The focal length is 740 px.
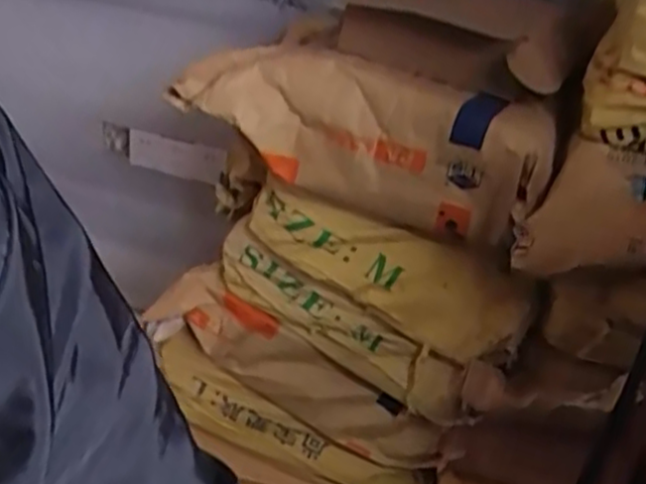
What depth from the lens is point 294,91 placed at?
3.425 ft

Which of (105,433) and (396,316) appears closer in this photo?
(105,433)

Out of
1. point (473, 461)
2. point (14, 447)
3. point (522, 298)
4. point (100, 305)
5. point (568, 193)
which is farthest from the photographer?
point (473, 461)

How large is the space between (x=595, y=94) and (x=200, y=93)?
547 millimetres

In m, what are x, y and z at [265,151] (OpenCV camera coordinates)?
(-0.081, -0.128, 1.044)

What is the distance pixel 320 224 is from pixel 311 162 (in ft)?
0.331

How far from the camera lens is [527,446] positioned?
1.123 metres

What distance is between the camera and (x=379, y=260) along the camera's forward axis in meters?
1.077

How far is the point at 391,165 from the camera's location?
0.999 m

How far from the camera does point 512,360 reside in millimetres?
1014

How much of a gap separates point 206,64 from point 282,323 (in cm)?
43.6

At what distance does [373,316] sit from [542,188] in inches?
13.14

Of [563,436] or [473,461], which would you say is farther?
[473,461]

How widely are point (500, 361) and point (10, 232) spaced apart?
90.8cm

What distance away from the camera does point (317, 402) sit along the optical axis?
128.7 centimetres

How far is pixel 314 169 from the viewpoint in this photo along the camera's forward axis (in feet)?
3.479

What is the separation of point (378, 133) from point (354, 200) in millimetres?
111

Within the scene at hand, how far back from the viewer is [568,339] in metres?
1.012

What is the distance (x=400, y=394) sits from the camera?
1.152 metres

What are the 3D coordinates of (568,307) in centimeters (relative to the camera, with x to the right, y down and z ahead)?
(33.4, 9.0, 100.0)

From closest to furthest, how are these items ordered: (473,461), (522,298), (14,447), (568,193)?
(14,447) → (568,193) → (522,298) → (473,461)

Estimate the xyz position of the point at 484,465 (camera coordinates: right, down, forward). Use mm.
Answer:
(262, 363, 1193)

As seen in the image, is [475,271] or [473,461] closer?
[475,271]
